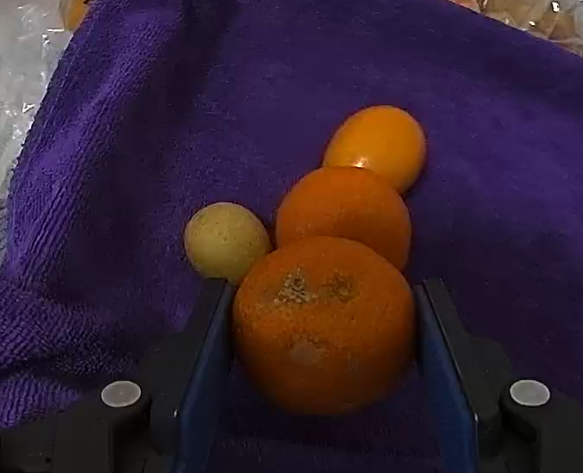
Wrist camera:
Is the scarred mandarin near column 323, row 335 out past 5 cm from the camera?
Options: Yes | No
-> Yes
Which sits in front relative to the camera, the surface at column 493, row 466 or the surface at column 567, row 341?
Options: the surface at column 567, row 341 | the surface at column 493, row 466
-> the surface at column 493, row 466
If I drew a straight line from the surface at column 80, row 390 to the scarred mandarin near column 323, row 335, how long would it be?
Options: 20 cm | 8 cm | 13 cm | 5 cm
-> 5 cm
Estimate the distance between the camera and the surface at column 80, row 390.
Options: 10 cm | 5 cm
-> 10 cm
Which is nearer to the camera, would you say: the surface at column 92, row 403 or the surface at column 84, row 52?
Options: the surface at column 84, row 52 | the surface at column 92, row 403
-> the surface at column 92, row 403
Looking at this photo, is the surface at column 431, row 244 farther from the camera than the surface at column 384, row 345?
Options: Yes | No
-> Yes
